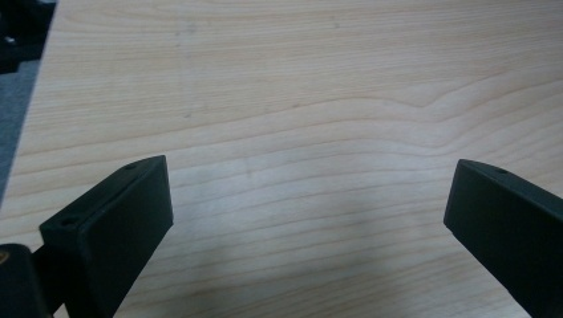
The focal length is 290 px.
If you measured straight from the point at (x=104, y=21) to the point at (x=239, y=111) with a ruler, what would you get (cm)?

11.6 cm

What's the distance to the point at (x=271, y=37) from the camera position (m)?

0.177 m

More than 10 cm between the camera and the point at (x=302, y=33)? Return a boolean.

True

